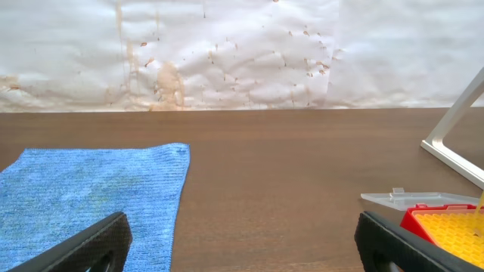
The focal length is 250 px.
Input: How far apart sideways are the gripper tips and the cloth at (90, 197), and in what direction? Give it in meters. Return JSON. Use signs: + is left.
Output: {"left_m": 0.220}
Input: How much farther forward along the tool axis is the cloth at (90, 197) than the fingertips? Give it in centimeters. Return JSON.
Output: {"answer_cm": 18.5}
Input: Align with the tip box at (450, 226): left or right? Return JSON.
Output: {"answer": "right"}
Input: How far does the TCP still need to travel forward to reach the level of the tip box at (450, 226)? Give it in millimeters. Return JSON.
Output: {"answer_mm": 119}
